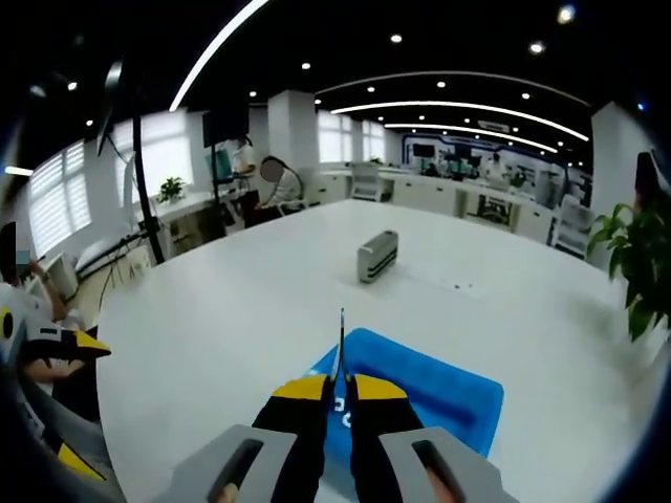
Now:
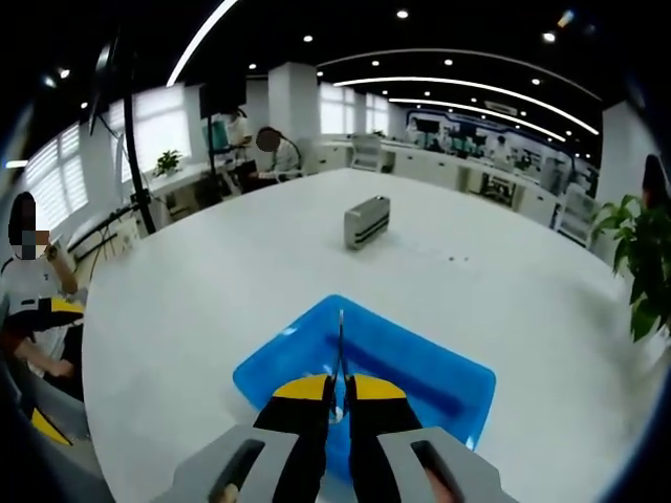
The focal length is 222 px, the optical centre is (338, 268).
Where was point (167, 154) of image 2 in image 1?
[170, 181]
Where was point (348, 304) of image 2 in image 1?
[372, 336]
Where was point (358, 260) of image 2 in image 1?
[371, 294]
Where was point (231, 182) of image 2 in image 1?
[234, 212]
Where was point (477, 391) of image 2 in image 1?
[487, 403]
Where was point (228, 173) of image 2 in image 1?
[231, 202]
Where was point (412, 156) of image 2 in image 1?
[410, 183]
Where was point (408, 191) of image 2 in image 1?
[412, 222]
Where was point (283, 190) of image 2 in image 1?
[289, 223]
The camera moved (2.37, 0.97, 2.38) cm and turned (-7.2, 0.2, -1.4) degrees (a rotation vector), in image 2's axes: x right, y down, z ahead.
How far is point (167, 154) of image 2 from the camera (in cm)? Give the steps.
Same point in image 1: (170, 181)
Lens distortion: too large to triangulate
Depth by eye ≈ 195.5 cm
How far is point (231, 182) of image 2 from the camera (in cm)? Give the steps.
Same point in image 1: (234, 212)
Lens distortion: too large to triangulate
Depth by eye ≈ 196.4 cm
